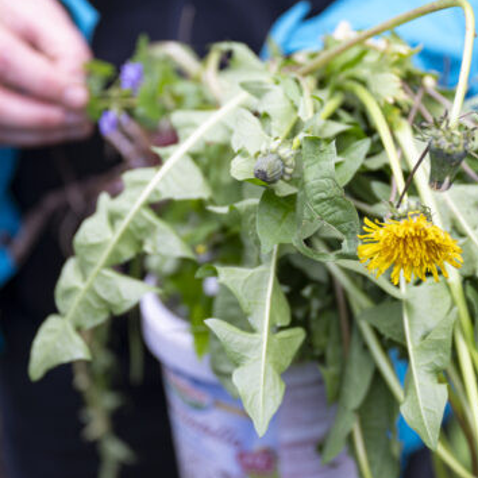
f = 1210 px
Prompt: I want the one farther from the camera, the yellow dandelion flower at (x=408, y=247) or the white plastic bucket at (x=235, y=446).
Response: the white plastic bucket

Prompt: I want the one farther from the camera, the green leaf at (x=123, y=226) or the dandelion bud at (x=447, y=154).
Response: the green leaf

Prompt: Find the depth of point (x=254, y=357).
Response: 48.8 cm

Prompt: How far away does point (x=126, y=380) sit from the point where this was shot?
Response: 79.5 cm

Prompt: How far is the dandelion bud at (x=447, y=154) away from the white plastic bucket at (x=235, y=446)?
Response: 22.2 cm

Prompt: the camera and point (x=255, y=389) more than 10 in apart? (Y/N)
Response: Y

